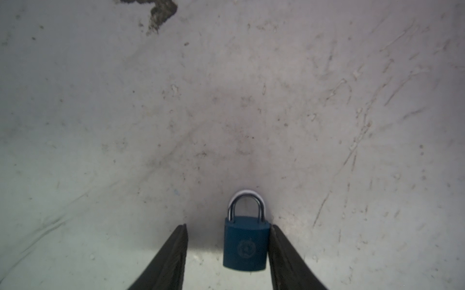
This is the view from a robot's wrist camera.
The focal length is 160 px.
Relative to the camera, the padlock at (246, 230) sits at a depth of 8.6 centimeters.
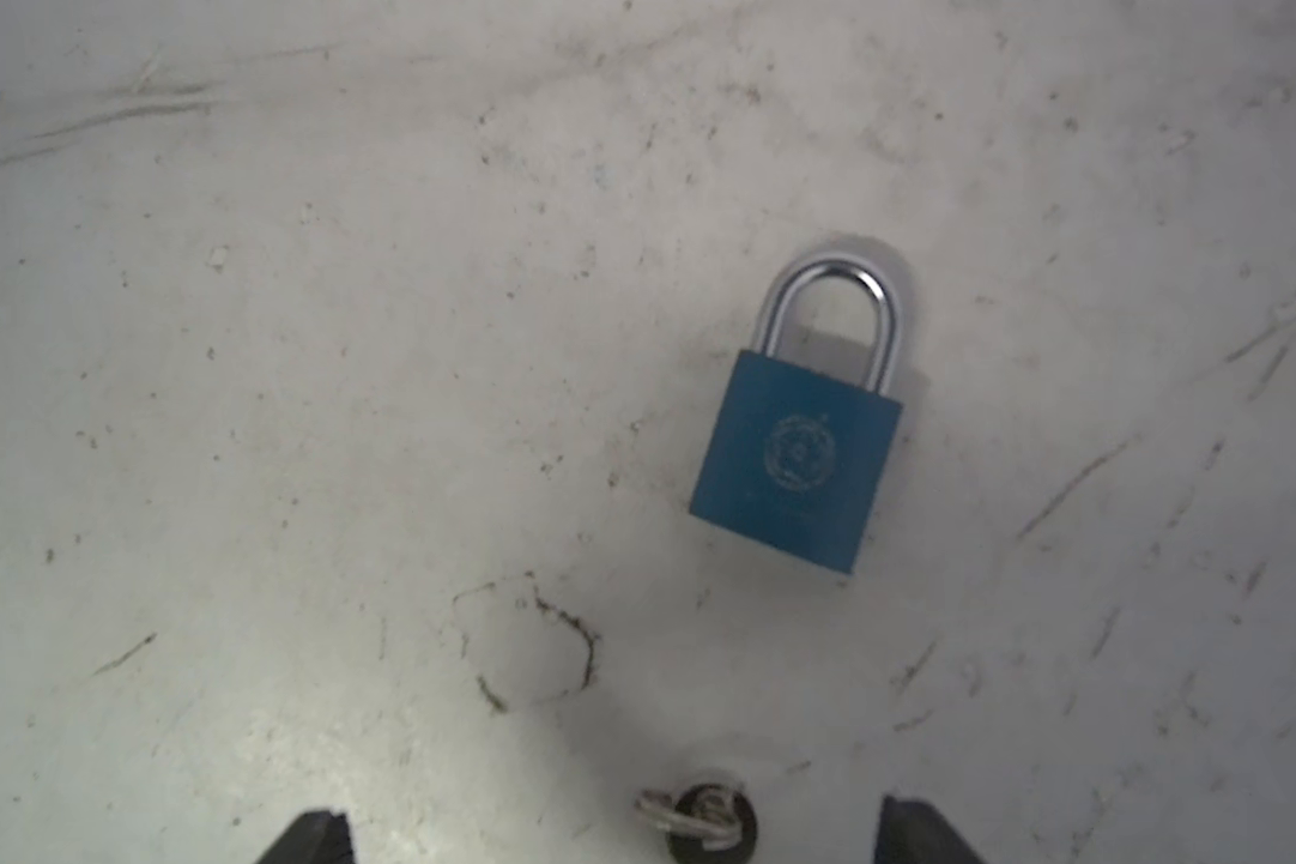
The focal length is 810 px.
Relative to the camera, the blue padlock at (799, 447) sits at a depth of 11.4 centimeters.
